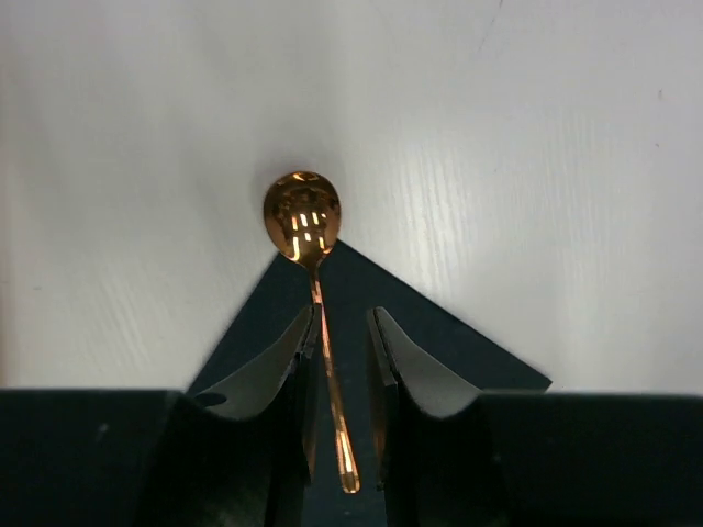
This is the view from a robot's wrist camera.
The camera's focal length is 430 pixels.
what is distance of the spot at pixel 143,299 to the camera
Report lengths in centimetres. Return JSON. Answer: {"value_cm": 22.9}
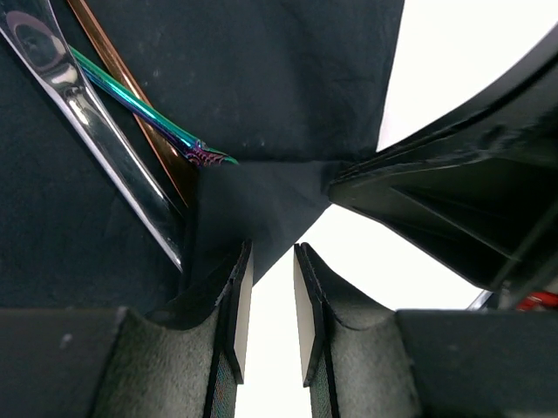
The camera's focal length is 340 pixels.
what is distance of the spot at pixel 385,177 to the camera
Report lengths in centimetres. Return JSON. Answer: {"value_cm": 12.9}
